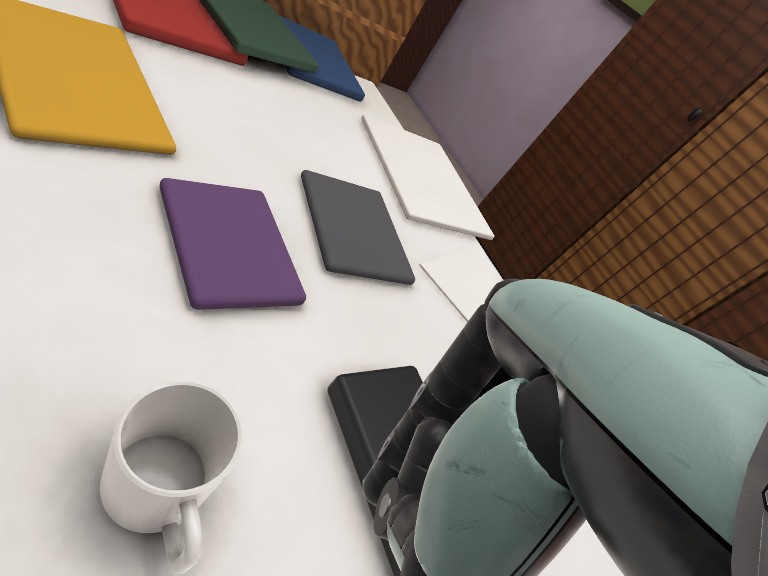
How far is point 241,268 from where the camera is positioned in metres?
0.54

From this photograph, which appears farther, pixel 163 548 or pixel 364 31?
pixel 364 31

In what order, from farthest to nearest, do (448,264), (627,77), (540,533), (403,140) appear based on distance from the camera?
1. (627,77)
2. (403,140)
3. (448,264)
4. (540,533)

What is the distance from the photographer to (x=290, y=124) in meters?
0.86

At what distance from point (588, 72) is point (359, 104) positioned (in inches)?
81.50

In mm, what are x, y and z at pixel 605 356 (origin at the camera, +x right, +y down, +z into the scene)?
(38, 12, 77)

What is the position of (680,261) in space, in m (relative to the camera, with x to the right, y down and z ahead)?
(1.213, -0.108, 1.845)

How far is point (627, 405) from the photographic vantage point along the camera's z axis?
66mm

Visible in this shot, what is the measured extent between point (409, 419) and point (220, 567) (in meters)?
0.29

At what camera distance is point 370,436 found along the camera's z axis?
18.13 inches

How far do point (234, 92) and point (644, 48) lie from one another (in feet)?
6.35

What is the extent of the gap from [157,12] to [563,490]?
3.286ft

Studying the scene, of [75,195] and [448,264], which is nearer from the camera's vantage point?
[75,195]

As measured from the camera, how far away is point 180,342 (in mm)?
457

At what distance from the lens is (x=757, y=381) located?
63mm

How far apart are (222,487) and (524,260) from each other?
7.312 feet

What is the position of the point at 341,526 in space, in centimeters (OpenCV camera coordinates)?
(-4.0, 22.3, 42.3)

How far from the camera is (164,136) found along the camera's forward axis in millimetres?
618

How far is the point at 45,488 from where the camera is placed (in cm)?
32.8

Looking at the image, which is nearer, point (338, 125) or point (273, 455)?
point (273, 455)

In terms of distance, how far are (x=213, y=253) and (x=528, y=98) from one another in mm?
2847

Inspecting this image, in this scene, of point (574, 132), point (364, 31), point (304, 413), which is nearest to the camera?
point (304, 413)

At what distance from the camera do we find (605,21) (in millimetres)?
2503
